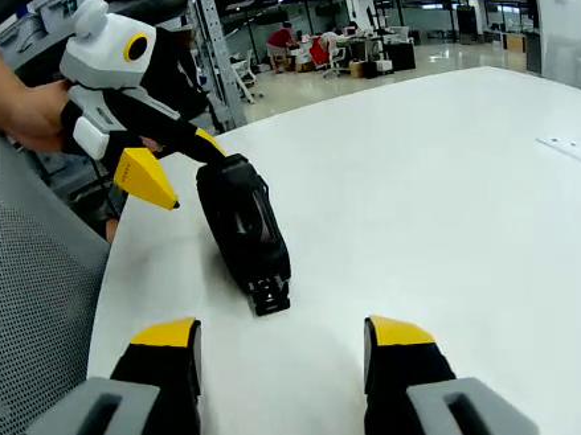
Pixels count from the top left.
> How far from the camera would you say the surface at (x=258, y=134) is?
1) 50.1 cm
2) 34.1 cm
1
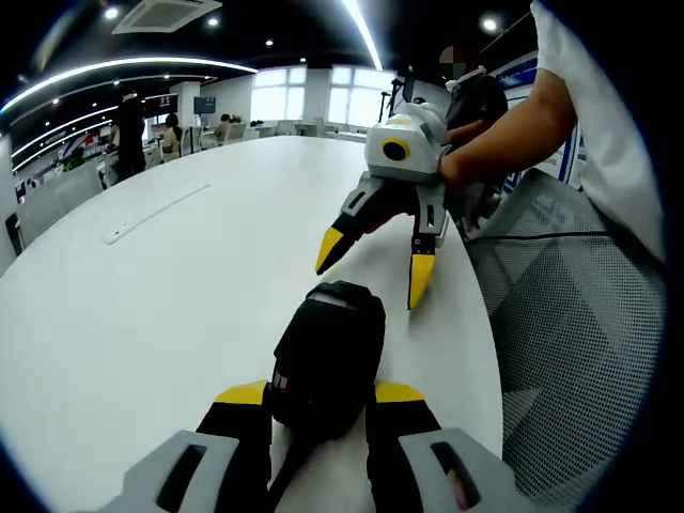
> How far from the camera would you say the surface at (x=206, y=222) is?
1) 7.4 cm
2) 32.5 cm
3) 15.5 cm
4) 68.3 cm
2
